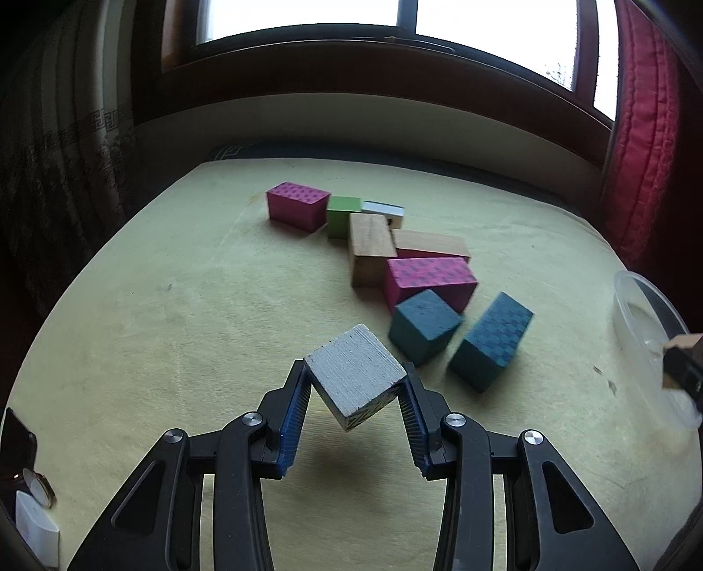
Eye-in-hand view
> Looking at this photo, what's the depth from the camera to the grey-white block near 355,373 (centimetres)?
about 9.8 centimetres
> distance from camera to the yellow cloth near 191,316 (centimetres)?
about 16.7 centimetres
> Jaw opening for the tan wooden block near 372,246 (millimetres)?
about 32 millimetres
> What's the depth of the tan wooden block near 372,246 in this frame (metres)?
about 0.186 metres
